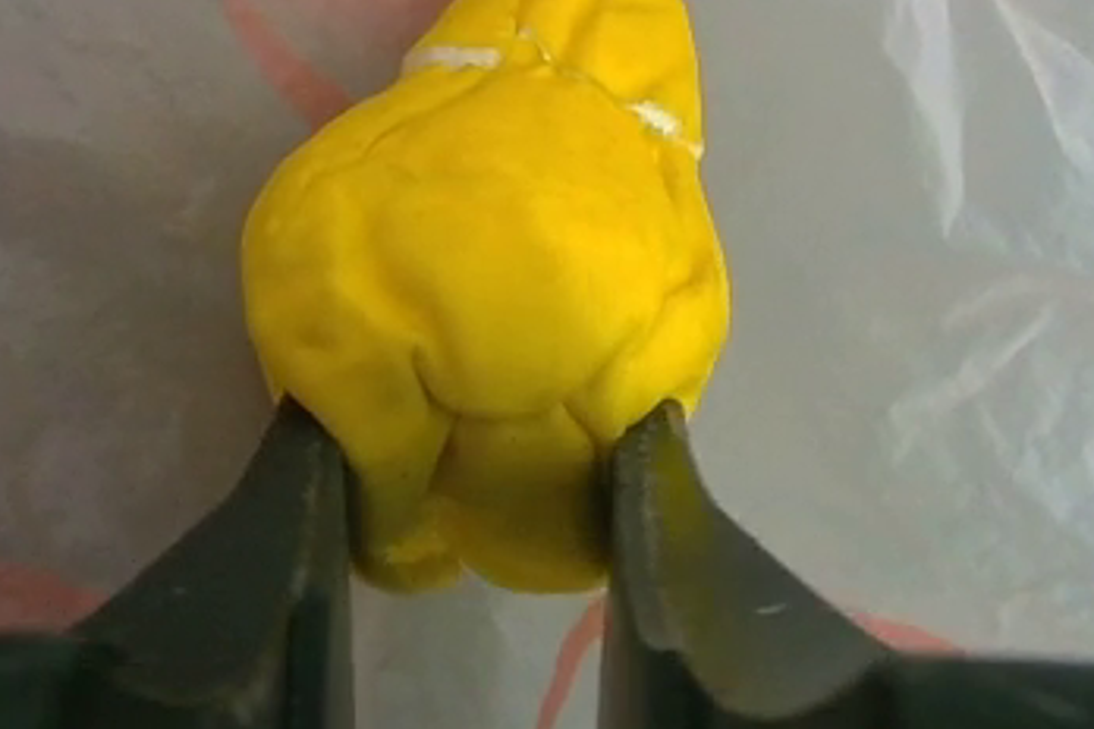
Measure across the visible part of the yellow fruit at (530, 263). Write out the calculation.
Physical size ≈ 5.2 cm
Edges: (243, 303), (719, 238)
Size in the image = √((719 - 243)² + (303 - 238)²) = 480 px
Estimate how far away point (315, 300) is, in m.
0.12
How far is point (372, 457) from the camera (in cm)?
11.8
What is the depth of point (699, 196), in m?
0.14
